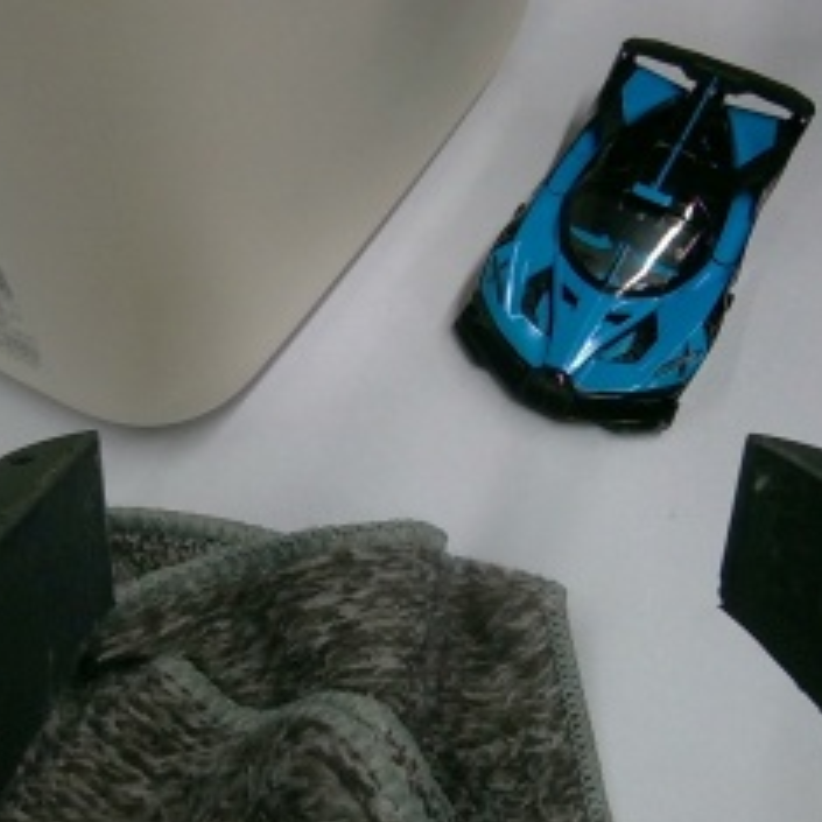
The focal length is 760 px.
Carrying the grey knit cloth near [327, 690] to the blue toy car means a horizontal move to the right in the frame.
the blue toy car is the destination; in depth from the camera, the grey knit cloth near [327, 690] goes farther
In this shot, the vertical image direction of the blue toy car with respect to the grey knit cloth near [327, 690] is up.
